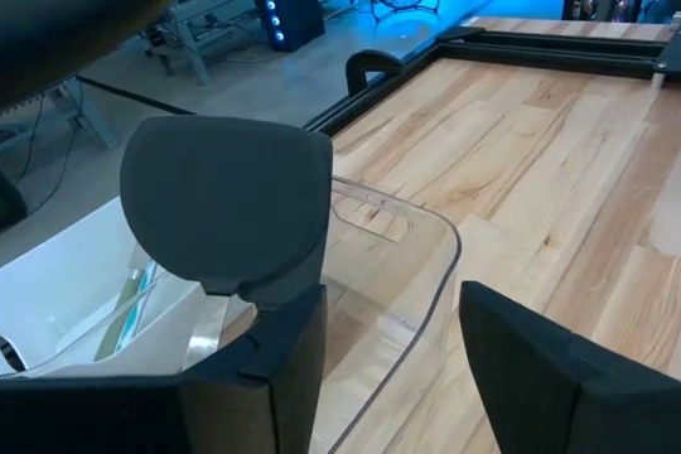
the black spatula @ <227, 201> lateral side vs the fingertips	left
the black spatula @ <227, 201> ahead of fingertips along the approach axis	0.150 m
